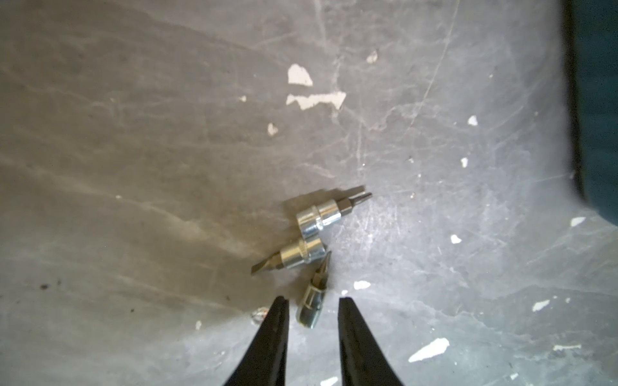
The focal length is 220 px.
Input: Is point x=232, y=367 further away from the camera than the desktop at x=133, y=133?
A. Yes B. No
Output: A. Yes
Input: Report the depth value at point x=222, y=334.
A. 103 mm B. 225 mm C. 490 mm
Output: A. 103 mm
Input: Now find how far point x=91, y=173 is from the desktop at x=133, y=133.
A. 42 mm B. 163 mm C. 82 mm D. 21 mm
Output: D. 21 mm
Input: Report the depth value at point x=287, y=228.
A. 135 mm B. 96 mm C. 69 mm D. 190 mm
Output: B. 96 mm
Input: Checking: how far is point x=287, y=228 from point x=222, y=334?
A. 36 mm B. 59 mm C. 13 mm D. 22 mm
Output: B. 59 mm
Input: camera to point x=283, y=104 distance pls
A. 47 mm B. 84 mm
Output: B. 84 mm
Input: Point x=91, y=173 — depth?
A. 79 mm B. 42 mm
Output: A. 79 mm
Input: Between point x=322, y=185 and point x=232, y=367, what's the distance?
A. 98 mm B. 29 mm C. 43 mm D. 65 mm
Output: A. 98 mm
